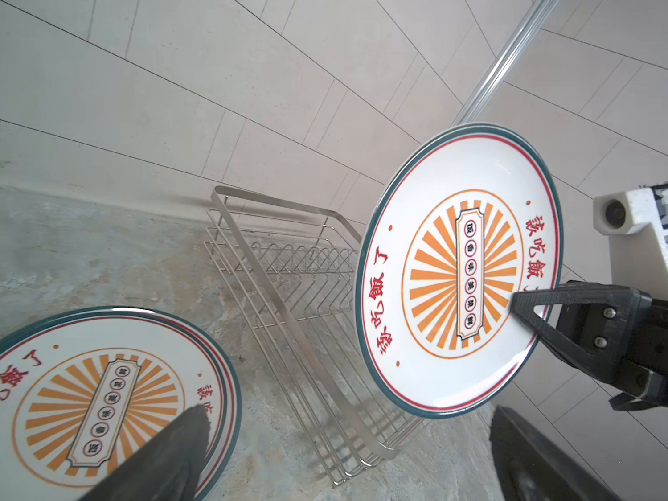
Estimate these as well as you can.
Q1. pointing at the red-character plate at (462, 241): required horizontal and vertical move
Give it in m.
A1. 0.079 meters to the right; 0.002 meters up

Q2. I need the approach-axis distance from the fingertips to the red-character plate at (462, 241). Give it in m.
A2. 0.121 meters

